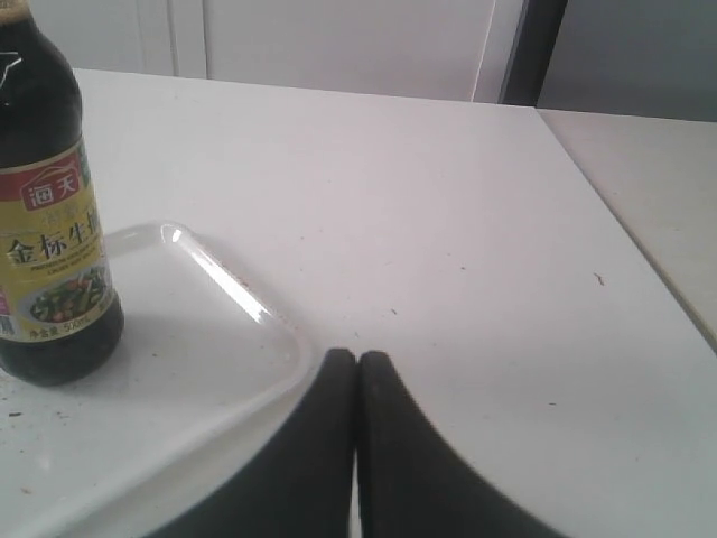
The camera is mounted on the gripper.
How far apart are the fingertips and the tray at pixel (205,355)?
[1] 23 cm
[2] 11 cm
1
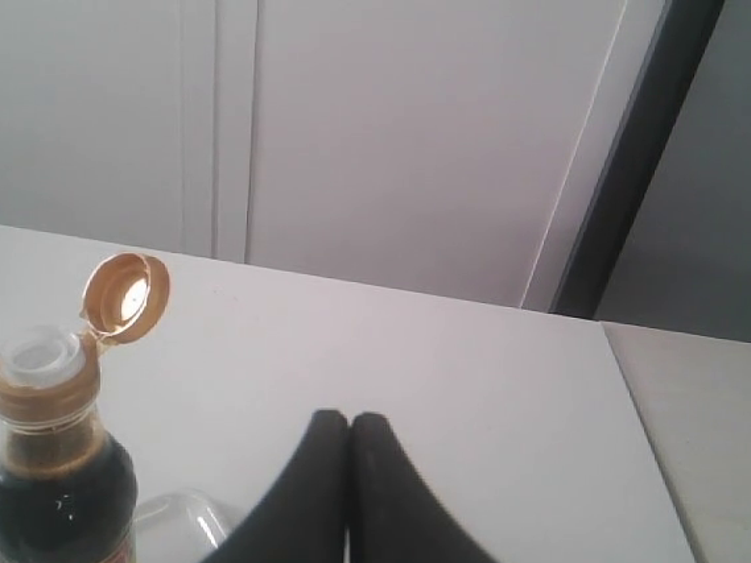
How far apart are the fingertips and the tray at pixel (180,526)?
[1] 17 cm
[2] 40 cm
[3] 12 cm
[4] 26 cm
2
